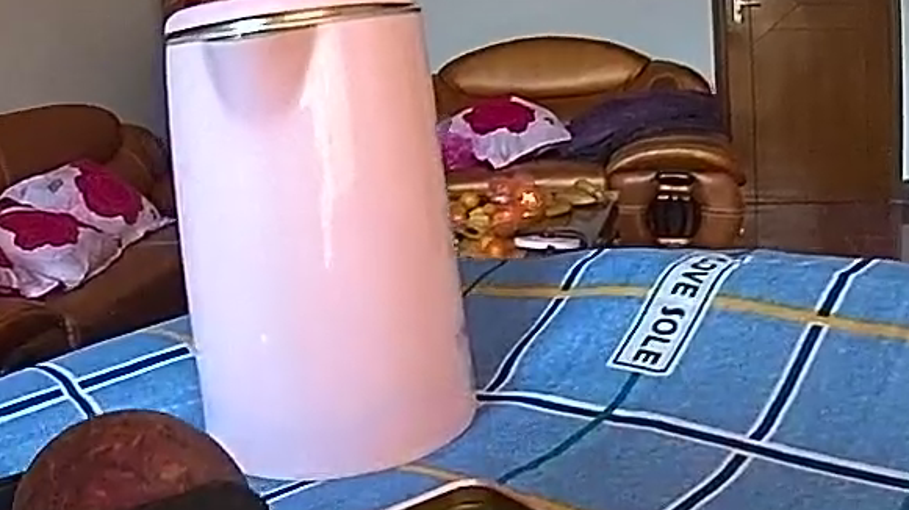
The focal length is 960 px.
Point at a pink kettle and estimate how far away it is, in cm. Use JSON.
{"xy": [304, 130], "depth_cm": 38.2}
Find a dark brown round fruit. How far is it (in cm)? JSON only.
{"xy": [113, 463], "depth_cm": 16.1}
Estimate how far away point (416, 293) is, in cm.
43.2
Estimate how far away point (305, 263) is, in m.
0.40
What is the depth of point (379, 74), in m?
0.39
